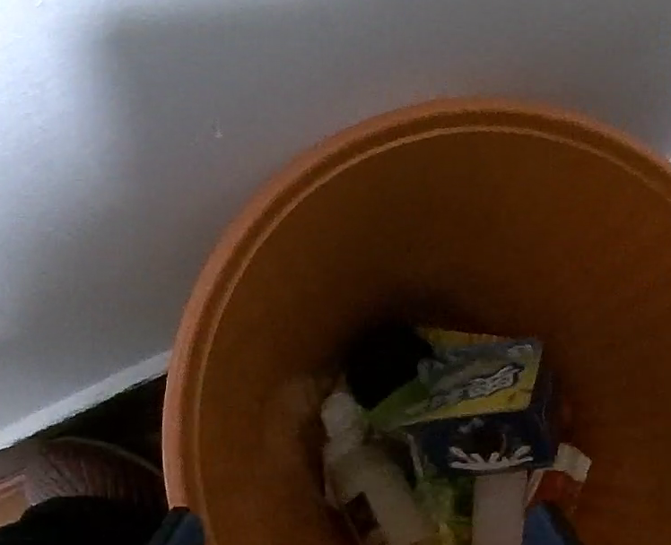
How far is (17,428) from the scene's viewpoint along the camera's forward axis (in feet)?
1.047

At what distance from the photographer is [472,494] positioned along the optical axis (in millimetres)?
314

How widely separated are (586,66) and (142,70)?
0.578 ft

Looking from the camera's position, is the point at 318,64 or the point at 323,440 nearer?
the point at 318,64

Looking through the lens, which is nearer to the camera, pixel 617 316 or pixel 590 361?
pixel 617 316

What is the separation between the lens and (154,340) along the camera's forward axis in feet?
0.980

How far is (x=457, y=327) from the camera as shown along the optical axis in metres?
0.396

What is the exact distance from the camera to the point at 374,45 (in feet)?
0.530

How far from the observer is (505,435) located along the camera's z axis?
10.16 inches

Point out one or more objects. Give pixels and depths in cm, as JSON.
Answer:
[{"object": "pale bottle", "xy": [372, 505], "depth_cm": 32.0}, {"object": "white table", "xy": [4, 110], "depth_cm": 12.1}, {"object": "orange bin", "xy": [274, 298], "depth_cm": 22.4}, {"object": "white block", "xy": [498, 523], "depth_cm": 30.0}, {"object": "blue-and-yellow carton", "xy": [480, 415], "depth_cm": 25.8}]

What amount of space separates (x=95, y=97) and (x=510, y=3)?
0.128 metres

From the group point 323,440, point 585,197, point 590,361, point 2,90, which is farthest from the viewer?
point 323,440

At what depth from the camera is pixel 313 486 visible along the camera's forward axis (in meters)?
0.335

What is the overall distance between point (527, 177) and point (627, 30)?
0.263 feet

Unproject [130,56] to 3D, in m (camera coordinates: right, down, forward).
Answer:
(-0.052, -0.057, 0.128)

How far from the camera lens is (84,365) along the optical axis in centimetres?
28.7

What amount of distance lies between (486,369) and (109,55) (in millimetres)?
236

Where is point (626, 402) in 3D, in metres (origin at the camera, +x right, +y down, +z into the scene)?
(0.171, 0.070, 0.286)
